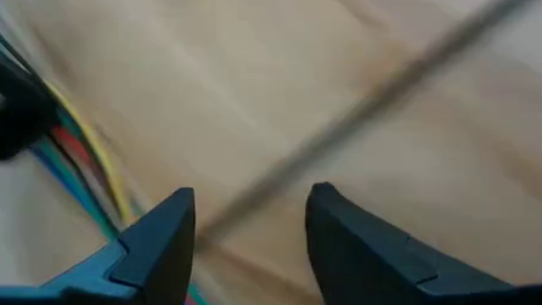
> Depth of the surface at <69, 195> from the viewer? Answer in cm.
That's 13.8 cm.
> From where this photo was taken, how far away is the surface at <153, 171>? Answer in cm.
Somewhere near 12.0 cm.
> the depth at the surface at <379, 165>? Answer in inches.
About 3.6 in.
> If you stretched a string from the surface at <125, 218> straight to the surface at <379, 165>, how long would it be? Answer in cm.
8.2 cm
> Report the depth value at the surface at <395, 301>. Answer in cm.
The surface at <395, 301> sits about 6.6 cm away.
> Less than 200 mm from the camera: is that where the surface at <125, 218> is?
yes
